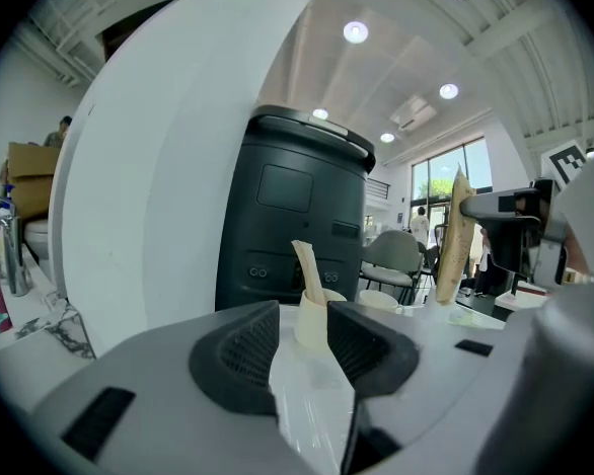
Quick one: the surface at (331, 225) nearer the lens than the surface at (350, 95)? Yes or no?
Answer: yes
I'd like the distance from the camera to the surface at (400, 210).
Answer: approx. 556.7 centimeters
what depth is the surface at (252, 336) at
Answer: approx. 7.0 centimeters
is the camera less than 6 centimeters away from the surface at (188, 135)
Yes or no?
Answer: no
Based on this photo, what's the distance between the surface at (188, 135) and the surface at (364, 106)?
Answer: approx. 606.1 centimeters
